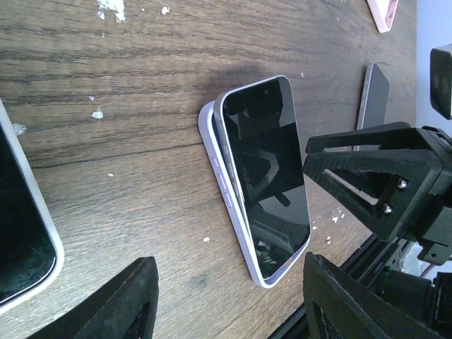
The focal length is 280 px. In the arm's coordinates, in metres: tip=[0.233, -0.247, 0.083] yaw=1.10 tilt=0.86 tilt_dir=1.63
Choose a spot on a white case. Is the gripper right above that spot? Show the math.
White case: at (206, 120)
Where the gripper would land: (131, 233)
Offset right in the image ≈ 0.043 m
Offset up in the image ≈ 0.063 m
Image right, in the arm's axes = (cos(yaw), sin(yaw)) = (cos(1.10), sin(1.10)) = (0.454, 0.891)
Image up, in the arm's axes = (-sin(yaw), cos(yaw)) = (-0.891, 0.454)
Move = offset right * image right + offset up * image up = 0.043 * (0.454, 0.891) + 0.063 * (-0.891, 0.454) = (-0.037, 0.067) m
New position = tip + move = (0.233, -0.247) + (-0.037, 0.067) = (0.196, -0.180) m
Length of the move = sqrt((-0.037)^2 + 0.067^2) = 0.077 m
Lined up (within 0.02 m)? 0.077 >= 0.02, so no
